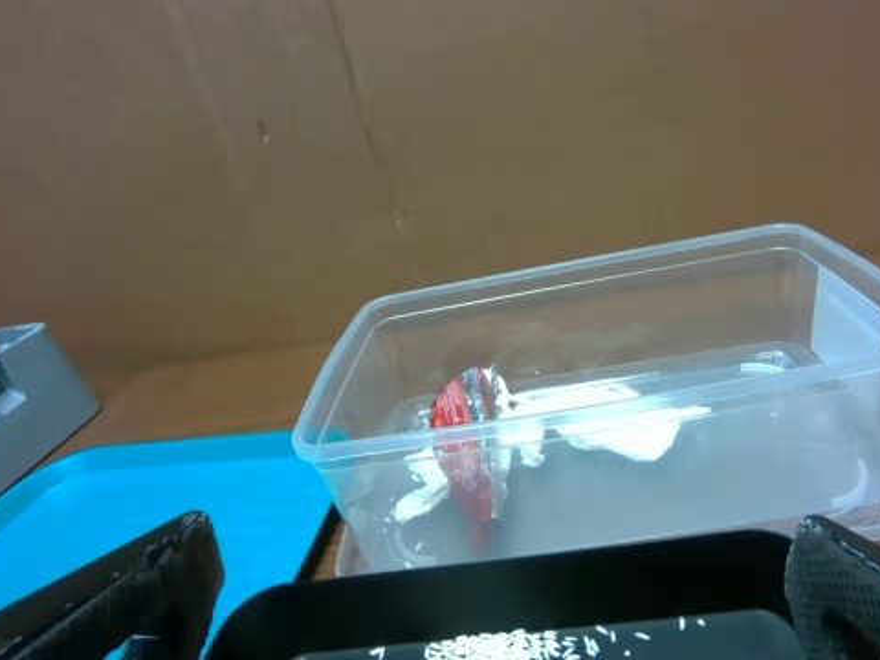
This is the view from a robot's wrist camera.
Q: Give me the side offset to the wrapper, measured from the fingertips.
A: 14 millimeters left.
Q: How far must you still advance to be level with the black tray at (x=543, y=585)?
A: 132 millimeters.
Q: By how much should the gripper move forward to bring its tips level with the tub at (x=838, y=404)?
A: 154 millimeters.
Q: Which way is the black tray from the gripper, left or right?
A: Right.
